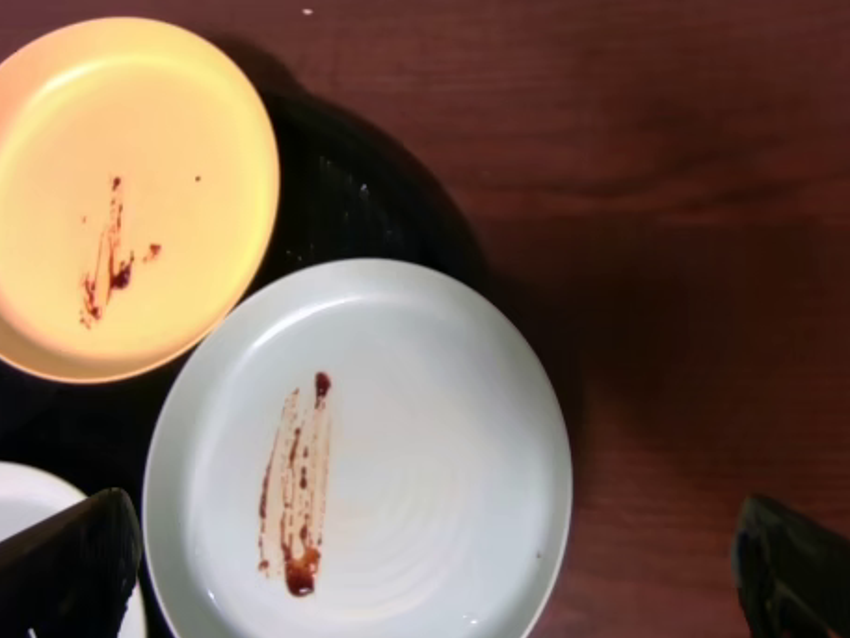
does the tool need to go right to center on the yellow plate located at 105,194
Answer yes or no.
no
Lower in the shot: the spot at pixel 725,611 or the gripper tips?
the spot at pixel 725,611
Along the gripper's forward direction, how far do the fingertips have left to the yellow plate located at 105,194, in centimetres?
24.6 centimetres
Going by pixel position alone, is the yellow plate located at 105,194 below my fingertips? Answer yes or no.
no
